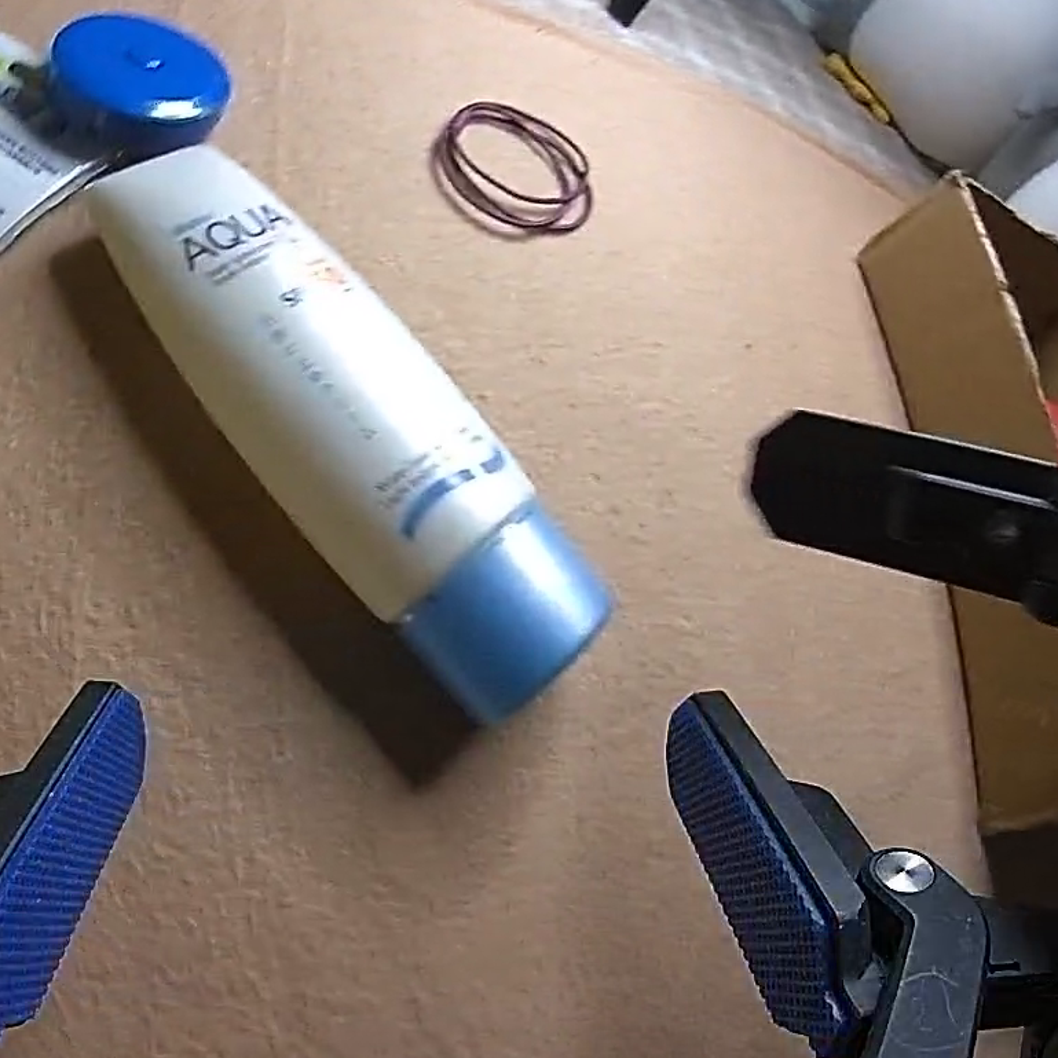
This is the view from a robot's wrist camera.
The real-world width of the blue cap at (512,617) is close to 38 millimetres.
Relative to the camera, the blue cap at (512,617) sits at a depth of 158 millimetres.
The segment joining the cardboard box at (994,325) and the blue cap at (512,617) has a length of 236 millimetres.
